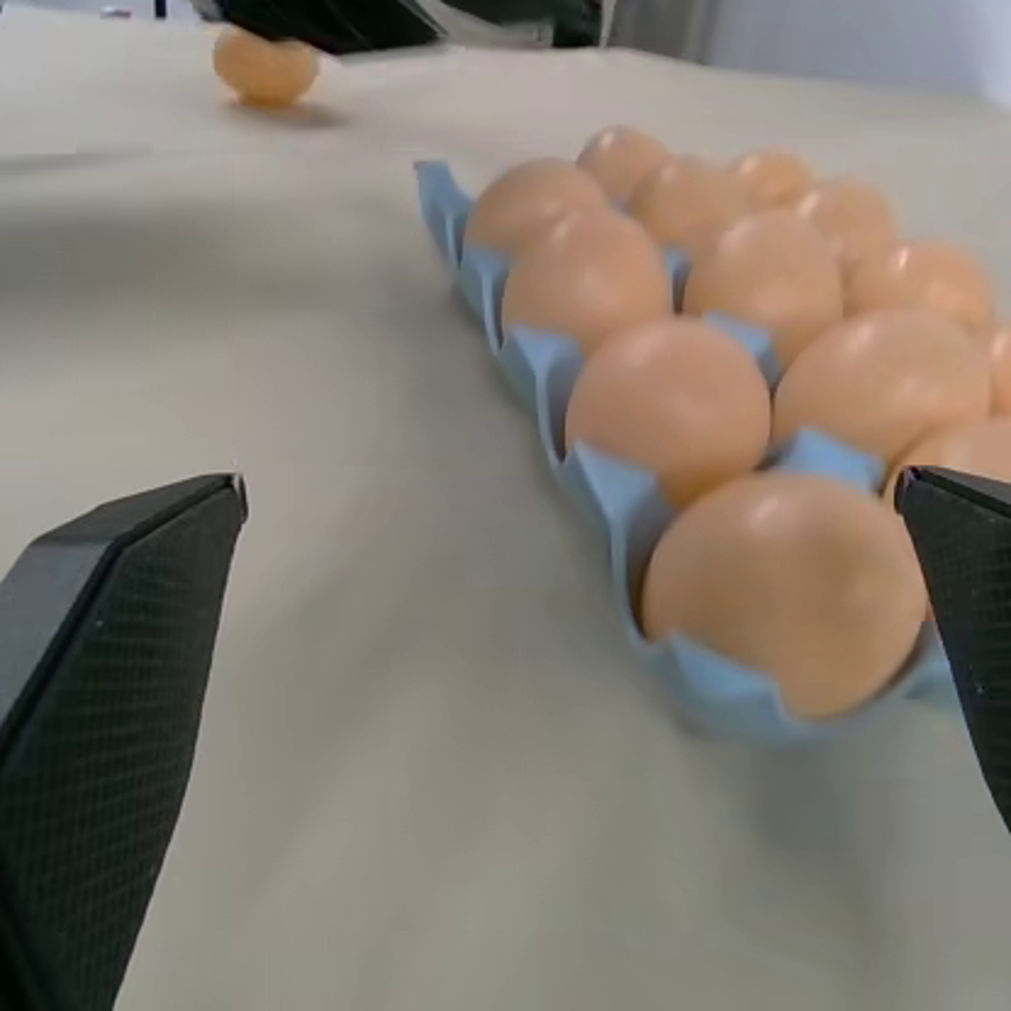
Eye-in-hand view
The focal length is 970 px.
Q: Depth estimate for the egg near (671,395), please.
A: 7.0 inches
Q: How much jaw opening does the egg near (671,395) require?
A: 1.5 inches
